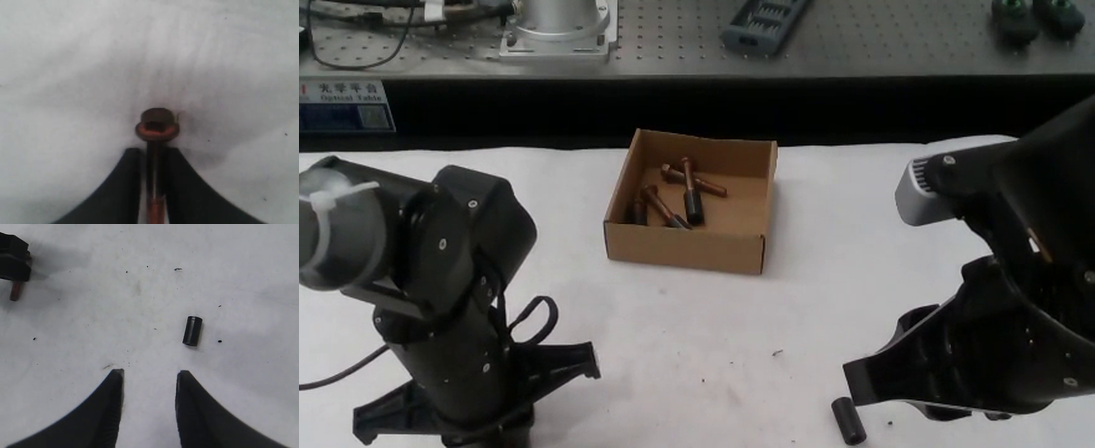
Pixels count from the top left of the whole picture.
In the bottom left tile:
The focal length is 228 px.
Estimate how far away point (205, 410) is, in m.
0.077
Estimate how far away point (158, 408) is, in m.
0.278
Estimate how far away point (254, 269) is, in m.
0.298
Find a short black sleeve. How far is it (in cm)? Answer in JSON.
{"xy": [192, 331], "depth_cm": 27.6}
